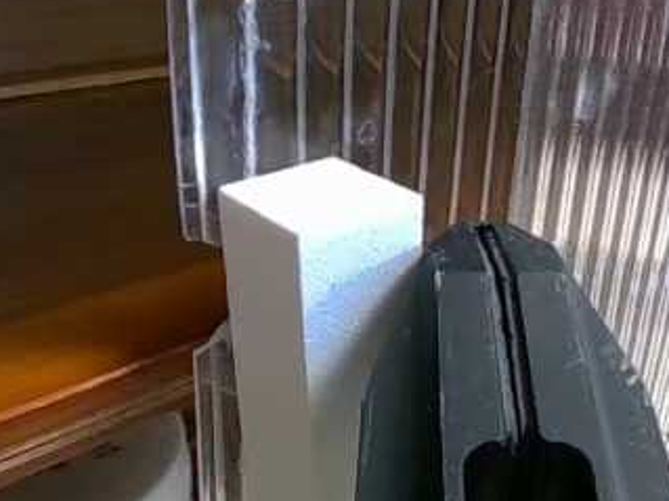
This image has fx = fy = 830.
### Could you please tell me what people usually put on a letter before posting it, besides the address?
A postage stamp.

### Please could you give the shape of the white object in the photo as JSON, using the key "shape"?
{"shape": "rectangular block"}

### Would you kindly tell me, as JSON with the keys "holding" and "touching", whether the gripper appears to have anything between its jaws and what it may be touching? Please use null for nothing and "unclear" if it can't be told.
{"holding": null, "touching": "unclear"}

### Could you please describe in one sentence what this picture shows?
A dark gripper is next to an upright white block, with ribbed clear plastic behind them and brown wood-like surfaces on the left.

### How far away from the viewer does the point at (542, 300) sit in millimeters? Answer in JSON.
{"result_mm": 84}

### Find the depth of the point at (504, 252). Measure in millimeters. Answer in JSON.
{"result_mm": 96}

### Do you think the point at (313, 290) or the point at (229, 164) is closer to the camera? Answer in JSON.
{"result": "point at (313, 290)"}

